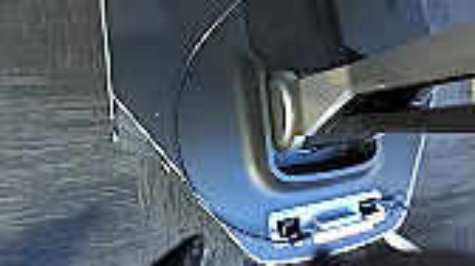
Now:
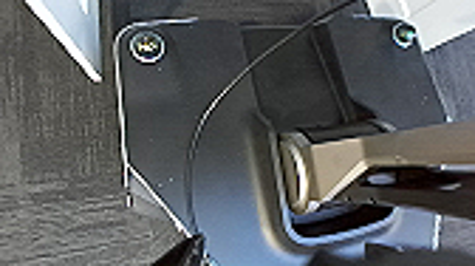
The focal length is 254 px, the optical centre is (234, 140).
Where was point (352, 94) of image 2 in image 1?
[346, 42]
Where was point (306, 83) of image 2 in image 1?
[301, 27]
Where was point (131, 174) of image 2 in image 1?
[117, 106]
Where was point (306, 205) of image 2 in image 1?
[290, 141]
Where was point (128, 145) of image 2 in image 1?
[114, 78]
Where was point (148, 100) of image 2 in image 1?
[134, 31]
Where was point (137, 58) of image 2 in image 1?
out of view
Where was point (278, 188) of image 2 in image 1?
[264, 126]
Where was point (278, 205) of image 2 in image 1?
[264, 143]
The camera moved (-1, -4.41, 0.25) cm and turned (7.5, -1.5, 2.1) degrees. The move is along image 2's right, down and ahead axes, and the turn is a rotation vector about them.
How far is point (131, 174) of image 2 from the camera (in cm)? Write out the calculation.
In image 1: (117, 106)
Lens distortion: small
Corrected for the turn = (117, 106) rotated by (-7.5, 1.5, -2.1) degrees = (125, 144)
Shift in y = 144 - 174 = -30 px
Pixels from centre = 144 - 140 = 4 px
Depth = (focal length * move down - pixels from centre * move ahead) / shift = (254 * (-4.41) - 4 * 0.25) / (-30) = (-1120.14 - 1) / (-30) = -1121.14 / (-30) = 37.4 cm
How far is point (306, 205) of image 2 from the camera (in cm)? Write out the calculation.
In image 1: (290, 141)
Lens distortion: small
Corrected for the turn = (290, 141) rotated by (-7.5, 1.5, -2.1) degrees = (298, 172)
Shift in y = 172 - 205 = -33 px
Pixels from centre = 172 - 140 = 32 px
Depth = (focal length * move down - pixels from centre * move ahead) / shift = (254 * (-4.41) - 32 * 0.25) / (-33) = (-1120.14 - 8) / (-33) = -1128.14 / (-33) = 34.2 cm
